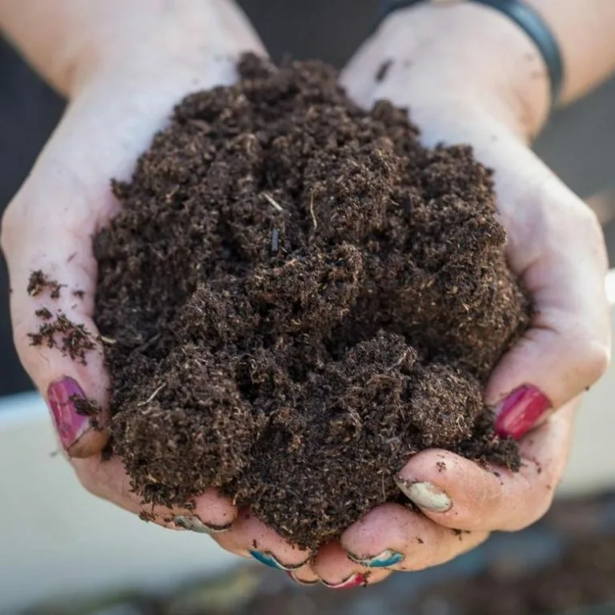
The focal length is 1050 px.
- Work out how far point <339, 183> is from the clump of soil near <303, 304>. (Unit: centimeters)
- 3.7 cm
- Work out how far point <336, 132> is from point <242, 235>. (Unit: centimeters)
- 4.6 cm
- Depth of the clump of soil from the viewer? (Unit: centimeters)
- 28.7 cm
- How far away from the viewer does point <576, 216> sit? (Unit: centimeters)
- 32.1 cm
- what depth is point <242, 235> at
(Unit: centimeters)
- 29.9 cm
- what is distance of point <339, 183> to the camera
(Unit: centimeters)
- 29.7 cm
